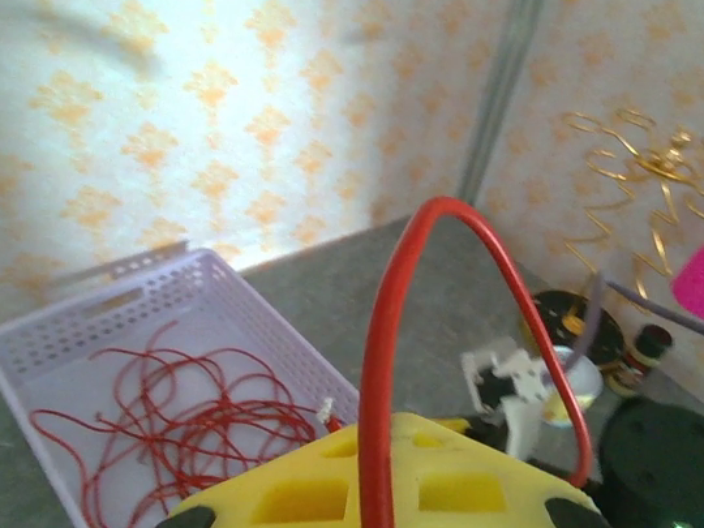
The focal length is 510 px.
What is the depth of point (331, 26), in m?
0.61
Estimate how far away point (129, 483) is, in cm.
49.0
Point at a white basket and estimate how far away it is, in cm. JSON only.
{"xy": [42, 365], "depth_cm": 55.4}
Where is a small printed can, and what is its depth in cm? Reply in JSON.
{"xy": [652, 342], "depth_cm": 63.5}
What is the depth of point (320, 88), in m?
0.65
